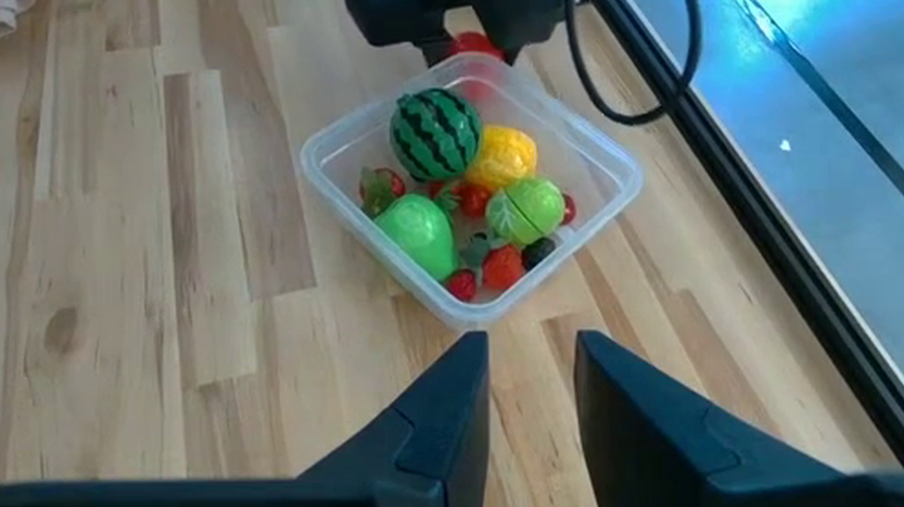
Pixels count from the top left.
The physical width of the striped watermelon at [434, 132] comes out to 60 mm.
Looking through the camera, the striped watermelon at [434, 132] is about 383 mm away.
